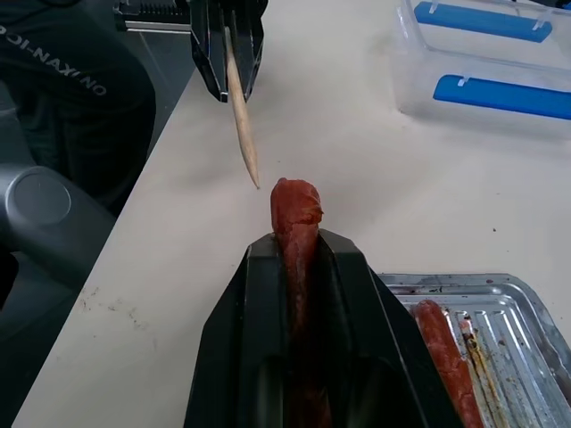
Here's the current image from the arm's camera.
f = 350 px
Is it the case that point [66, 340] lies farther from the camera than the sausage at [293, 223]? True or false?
true
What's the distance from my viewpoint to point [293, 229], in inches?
3.3 in from the camera.
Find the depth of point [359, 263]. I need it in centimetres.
Roughly 7.3 cm.
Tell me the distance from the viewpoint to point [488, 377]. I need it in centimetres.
Depth: 18.3 cm.
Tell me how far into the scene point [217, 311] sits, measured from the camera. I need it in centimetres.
6.7 cm or so.
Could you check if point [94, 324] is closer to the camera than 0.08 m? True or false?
false
